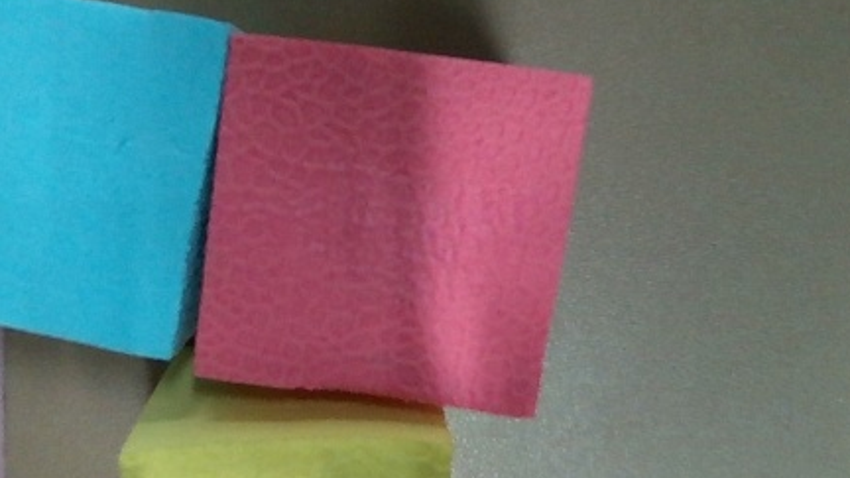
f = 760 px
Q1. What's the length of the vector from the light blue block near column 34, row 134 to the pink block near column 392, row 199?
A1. 6.1 centimetres

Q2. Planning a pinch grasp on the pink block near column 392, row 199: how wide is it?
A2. 6.0 centimetres

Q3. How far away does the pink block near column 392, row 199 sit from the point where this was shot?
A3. 12.7 centimetres

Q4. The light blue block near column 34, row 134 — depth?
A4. 12.7 centimetres

